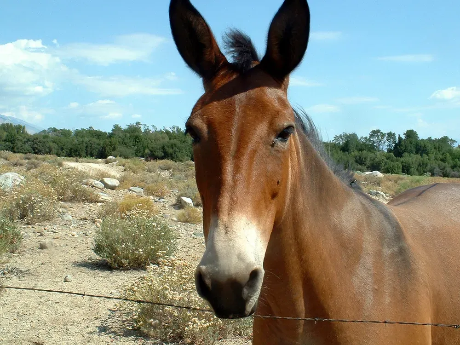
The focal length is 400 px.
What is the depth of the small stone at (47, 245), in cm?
824.2
